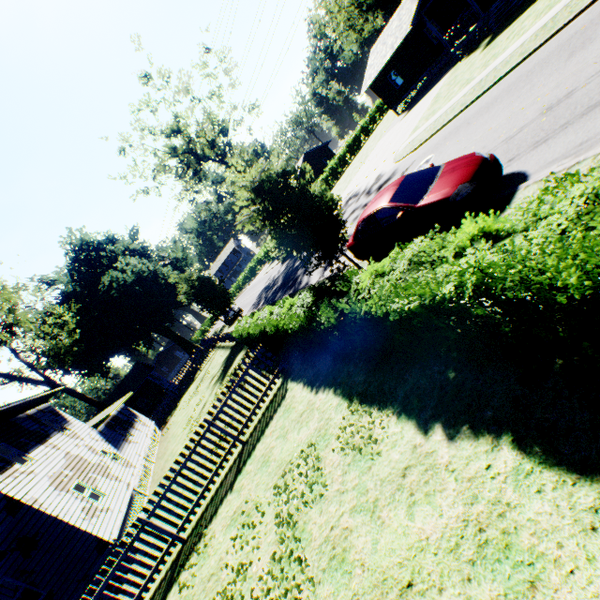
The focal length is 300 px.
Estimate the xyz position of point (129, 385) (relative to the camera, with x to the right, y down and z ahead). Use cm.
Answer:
(-2083, 1050, 3672)

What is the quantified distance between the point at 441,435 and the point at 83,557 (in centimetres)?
1454

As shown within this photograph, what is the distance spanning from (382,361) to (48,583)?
48.2 ft

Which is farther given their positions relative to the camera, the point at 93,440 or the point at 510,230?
the point at 93,440

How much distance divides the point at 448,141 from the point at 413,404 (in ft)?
39.9

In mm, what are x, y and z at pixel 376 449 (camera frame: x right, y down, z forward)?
(1301, 2547, 5109)

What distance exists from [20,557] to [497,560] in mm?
15586

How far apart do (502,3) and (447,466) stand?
2787 centimetres

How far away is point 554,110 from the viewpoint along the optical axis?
7.29 m

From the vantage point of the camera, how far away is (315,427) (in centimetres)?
709

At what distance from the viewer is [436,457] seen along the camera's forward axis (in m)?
4.13

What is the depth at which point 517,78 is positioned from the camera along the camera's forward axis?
35.0ft

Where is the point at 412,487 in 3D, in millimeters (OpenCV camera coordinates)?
(1545, 2592, 4137)

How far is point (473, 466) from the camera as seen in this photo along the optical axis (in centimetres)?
365

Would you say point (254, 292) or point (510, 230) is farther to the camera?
point (254, 292)

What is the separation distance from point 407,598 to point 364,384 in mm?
3558

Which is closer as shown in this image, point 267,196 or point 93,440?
point 267,196

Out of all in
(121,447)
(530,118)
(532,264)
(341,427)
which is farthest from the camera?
(121,447)

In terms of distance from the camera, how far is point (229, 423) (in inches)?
398

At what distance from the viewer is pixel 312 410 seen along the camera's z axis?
25.4ft

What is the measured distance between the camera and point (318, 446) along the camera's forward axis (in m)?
6.53

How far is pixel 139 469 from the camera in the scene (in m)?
18.8

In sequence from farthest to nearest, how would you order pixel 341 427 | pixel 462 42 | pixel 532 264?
pixel 462 42, pixel 341 427, pixel 532 264
